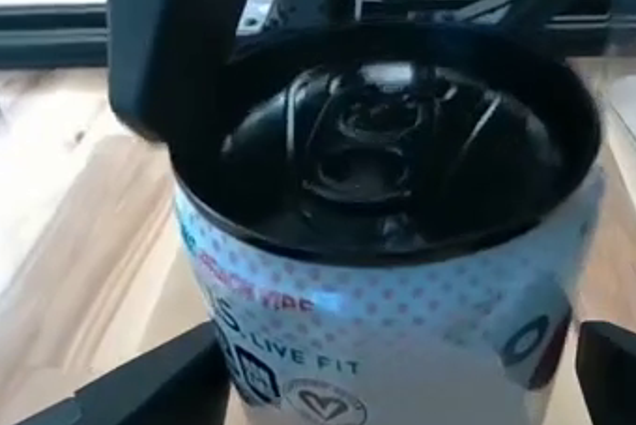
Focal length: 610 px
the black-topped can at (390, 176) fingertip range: 3.9 cm
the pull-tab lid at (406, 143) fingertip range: 4.1 cm
